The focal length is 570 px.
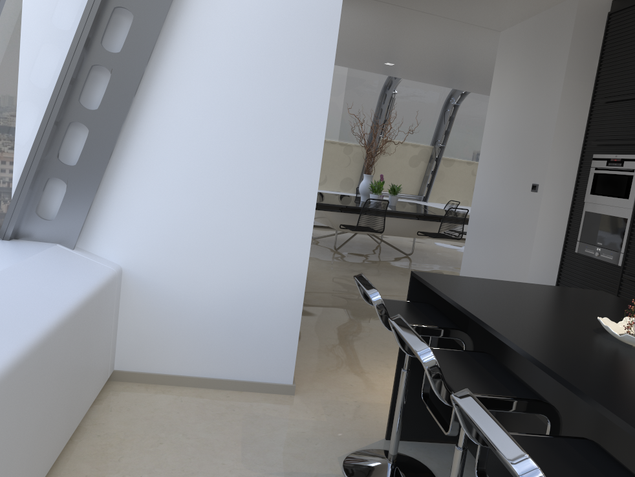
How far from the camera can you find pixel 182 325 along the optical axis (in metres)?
3.11

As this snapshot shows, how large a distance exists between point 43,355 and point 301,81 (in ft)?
5.97

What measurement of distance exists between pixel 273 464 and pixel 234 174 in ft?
4.73

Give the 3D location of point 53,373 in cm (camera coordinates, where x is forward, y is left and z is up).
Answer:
(205, 94, -48)

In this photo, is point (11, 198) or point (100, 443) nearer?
point (100, 443)

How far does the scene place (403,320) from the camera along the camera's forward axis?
1800mm

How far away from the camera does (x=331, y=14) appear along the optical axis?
116 inches

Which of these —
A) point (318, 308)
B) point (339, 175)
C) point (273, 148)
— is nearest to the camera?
point (273, 148)

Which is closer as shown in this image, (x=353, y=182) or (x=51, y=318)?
(x=51, y=318)

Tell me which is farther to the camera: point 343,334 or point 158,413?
point 343,334

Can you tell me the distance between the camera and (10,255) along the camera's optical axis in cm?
250

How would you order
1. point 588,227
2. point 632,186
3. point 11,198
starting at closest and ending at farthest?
point 11,198 < point 632,186 < point 588,227

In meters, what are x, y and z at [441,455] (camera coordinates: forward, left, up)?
(2.75, -0.60, -1.04)

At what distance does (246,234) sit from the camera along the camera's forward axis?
3074 millimetres

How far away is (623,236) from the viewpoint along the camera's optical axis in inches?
165

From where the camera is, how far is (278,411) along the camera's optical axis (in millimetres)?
2987

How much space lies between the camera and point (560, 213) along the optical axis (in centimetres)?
489

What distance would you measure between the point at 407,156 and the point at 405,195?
840 mm

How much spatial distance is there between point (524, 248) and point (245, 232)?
2.96m

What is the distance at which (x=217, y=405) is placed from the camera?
2.97 m

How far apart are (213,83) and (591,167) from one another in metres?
3.28

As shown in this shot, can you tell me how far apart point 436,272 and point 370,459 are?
18.6 feet

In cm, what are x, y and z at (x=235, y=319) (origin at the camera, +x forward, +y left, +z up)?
(314, 45, -44)
